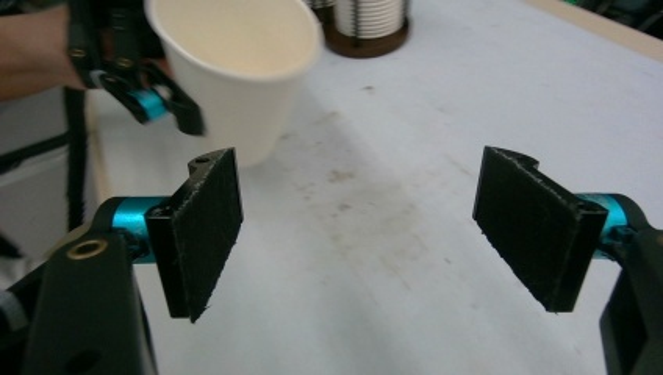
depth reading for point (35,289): 6.5 centimeters
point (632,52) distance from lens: 34.0 centimeters
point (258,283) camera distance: 23.1 centimeters
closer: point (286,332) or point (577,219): Point (577,219)
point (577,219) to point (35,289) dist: 10.9 centimeters
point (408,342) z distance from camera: 19.9 centimeters
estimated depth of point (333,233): 24.8 centimeters
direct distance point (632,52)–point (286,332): 42.1 centimeters
